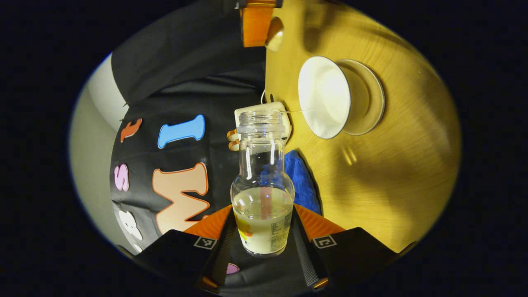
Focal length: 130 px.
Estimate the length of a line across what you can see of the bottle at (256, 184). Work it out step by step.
Real span ≈ 5.2 cm
Endpoints: (232, 184), (292, 184)
Span in the image = 292 - 232 = 60 px
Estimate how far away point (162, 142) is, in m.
0.527
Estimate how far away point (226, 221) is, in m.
0.101
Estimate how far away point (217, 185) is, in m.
0.467
